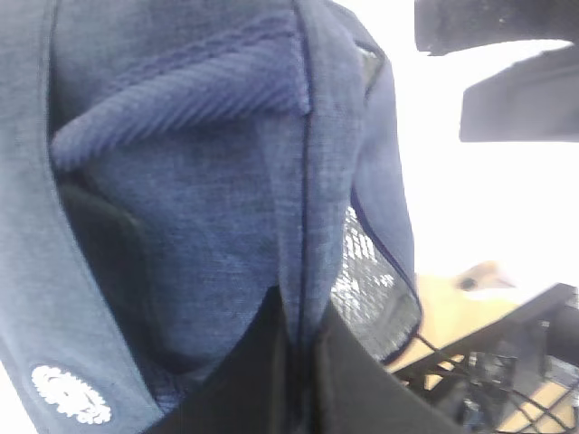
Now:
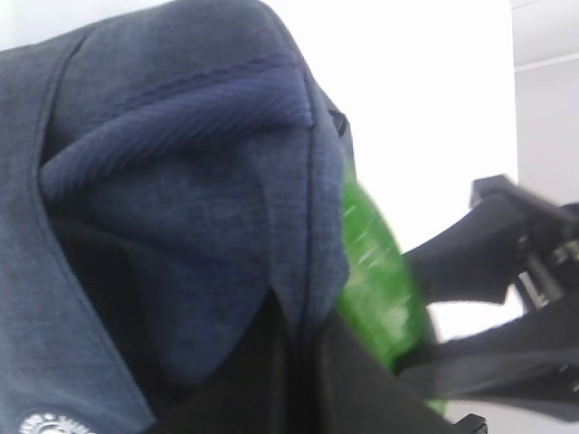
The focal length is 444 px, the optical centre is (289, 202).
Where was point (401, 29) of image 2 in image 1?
out of view
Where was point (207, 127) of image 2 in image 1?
moved
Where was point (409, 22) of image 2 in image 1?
out of view
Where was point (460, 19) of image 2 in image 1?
out of view
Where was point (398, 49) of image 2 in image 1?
out of view
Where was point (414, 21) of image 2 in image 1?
out of view
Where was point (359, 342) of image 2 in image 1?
on the gripper
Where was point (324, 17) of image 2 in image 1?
out of view
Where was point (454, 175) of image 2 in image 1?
out of view
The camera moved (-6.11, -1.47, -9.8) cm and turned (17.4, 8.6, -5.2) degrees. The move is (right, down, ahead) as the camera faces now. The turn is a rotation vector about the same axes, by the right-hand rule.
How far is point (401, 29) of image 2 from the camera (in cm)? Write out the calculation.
Match in image 1: out of view, so can't triangulate
Depth ~ 60.2 cm
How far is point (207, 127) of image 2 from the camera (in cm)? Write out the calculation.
Match in image 1: it moved, so can't triangulate
Depth ~ 9.7 cm
